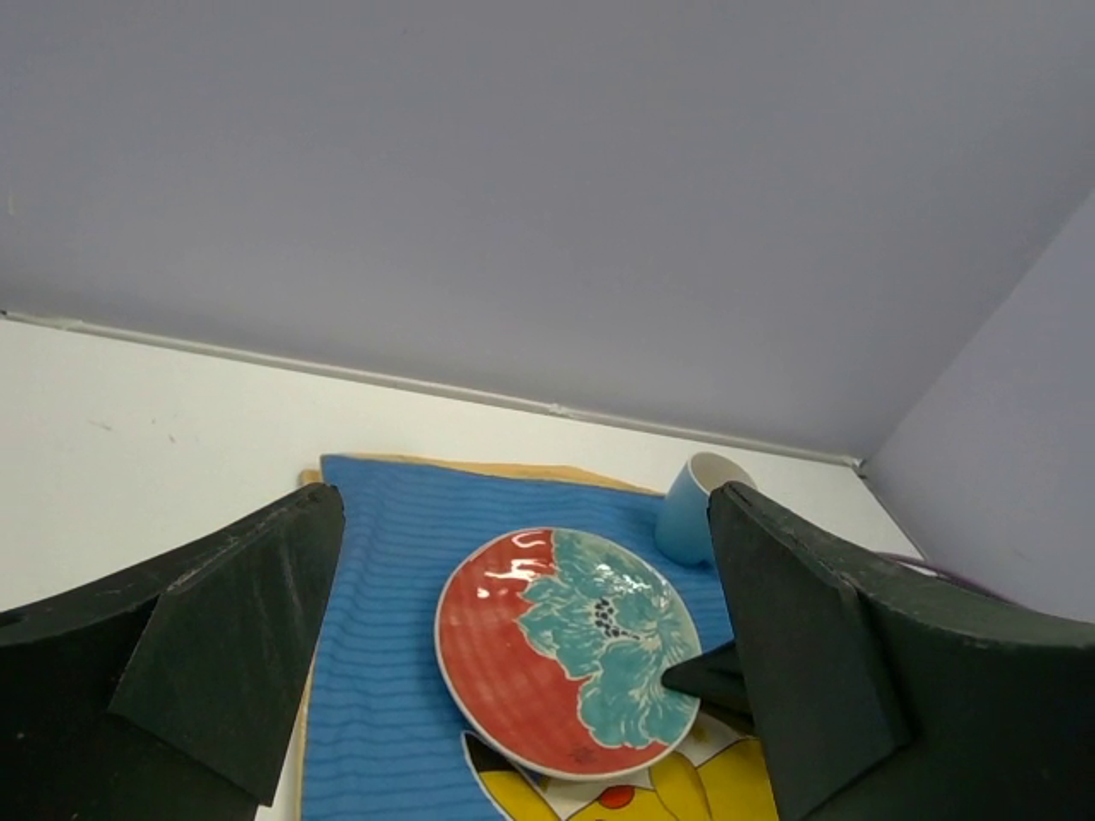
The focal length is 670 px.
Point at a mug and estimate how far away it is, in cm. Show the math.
Position in the image: (681, 531)
Endpoints: (673, 558), (728, 461)
Size in pixels = √((728 − 673)² + (558 − 461)²) = 112 px
Real size ≈ 11.6 cm
Distance = focal length × real size / size in pixels = 670 × 11.6 / 112 = 69.4 cm
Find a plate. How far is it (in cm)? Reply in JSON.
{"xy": [560, 631], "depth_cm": 56.1}
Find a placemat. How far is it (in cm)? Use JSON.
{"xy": [385, 753], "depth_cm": 43.4}
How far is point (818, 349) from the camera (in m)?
0.909
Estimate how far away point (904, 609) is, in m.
0.076
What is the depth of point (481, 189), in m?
0.680
